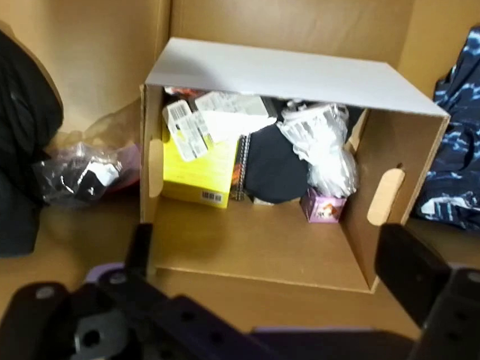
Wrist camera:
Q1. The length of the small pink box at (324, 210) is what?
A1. 3.3 inches.

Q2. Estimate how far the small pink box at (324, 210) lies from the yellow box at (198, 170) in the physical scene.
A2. 10.2 inches.

